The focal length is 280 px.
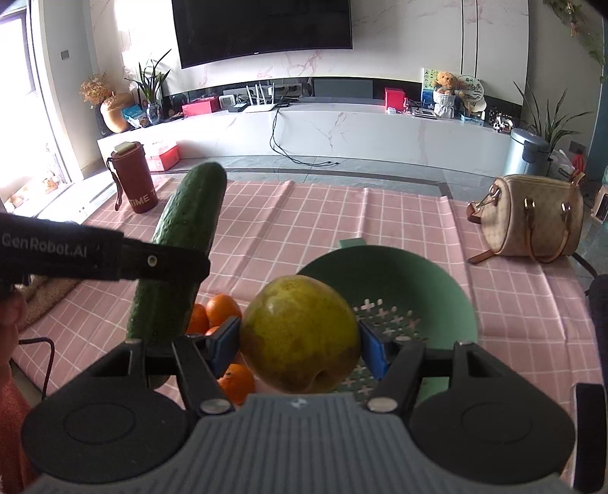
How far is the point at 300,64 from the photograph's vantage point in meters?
1.534

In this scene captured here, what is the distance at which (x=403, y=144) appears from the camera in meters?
1.515

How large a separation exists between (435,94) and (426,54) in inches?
10.81

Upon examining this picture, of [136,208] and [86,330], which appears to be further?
[136,208]

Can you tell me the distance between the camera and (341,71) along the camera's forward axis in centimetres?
151.8

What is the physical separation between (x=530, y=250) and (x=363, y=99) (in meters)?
1.664

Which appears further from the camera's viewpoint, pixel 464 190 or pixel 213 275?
pixel 464 190

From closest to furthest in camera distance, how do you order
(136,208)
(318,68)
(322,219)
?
(322,219)
(136,208)
(318,68)

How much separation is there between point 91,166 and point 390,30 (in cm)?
274.0

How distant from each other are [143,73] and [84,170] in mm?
1127

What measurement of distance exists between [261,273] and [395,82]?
1713 millimetres

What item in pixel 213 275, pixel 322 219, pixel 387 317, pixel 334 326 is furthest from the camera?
pixel 322 219

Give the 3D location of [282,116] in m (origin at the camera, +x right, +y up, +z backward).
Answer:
(-0.106, 0.849, -1.585)

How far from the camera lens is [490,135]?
1.301m

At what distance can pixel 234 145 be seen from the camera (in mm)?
1783

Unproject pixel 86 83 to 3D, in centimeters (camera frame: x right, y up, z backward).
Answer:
(-183.7, 148.0, -157.1)

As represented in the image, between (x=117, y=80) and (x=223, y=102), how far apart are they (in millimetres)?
1141

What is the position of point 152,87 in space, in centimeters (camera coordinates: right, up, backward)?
(-114.2, 130.3, -170.6)

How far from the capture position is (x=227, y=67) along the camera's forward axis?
1.626 meters

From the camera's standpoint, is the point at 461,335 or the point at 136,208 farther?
the point at 136,208

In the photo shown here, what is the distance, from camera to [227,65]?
1615 mm

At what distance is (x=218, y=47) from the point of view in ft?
4.744

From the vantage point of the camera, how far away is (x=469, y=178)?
1442mm
